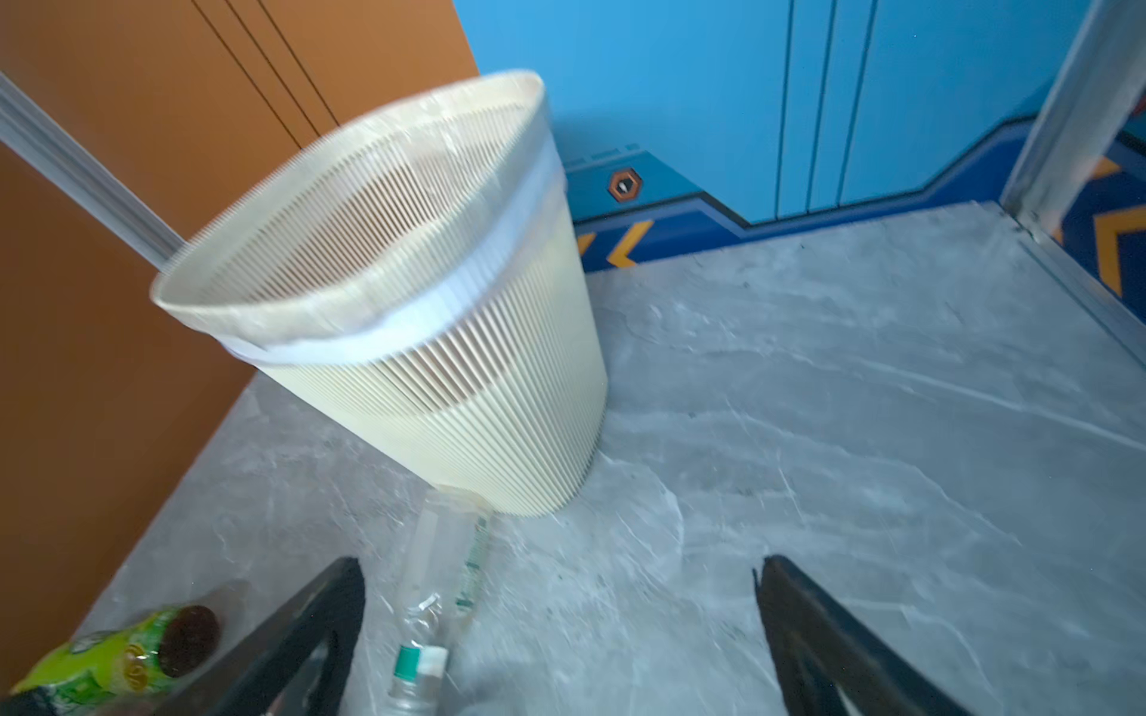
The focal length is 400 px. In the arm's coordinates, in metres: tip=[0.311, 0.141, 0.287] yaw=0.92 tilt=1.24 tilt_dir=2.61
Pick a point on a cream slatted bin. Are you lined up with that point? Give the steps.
Cream slatted bin: at (388, 277)
Where the gripper would land if it went straight down: (679, 689)
Offset right in the image ≈ -0.070 m
Offset up in the image ≈ 0.114 m
Image right, in the arm's axes = (cos(yaw), sin(yaw)) = (cos(0.92), sin(0.92)) = (0.606, 0.796)
Image up, in the arm's axes = (-sin(yaw), cos(yaw)) = (-0.796, 0.606)
Move = offset right * image right + offset up * image up = -0.070 * (0.606, 0.796) + 0.114 * (-0.796, 0.606) = (-0.133, 0.013) m
Goal = tip + move = (0.311, 0.141) + (-0.133, 0.013) = (0.178, 0.154) m
Distance to move = sqrt((-0.133)^2 + 0.013^2) = 0.134 m
Lined up (within 0.02 m)? 0.134 >= 0.02, so no
